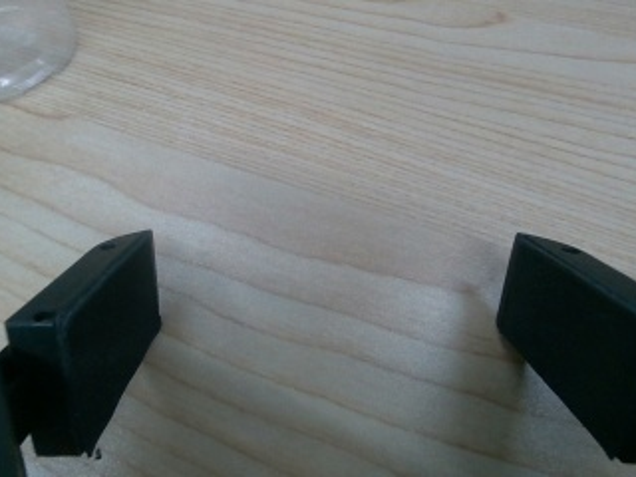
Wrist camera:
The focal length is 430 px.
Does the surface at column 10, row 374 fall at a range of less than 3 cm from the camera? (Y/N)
N
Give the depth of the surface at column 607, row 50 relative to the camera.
Estimated at 15.3 cm.
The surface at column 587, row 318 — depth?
The depth is 7.2 cm.
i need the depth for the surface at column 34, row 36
I'd say 14.1 cm.
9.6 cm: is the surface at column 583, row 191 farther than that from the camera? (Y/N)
Y
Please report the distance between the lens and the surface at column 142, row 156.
Looks like 12.1 cm.
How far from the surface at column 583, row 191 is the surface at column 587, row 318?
About 6.7 cm, straight-line.
